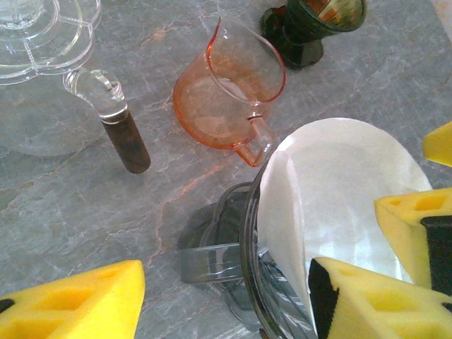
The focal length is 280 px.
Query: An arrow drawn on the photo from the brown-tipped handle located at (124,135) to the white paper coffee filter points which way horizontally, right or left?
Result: right
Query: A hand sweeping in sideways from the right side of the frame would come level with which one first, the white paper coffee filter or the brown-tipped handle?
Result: the white paper coffee filter
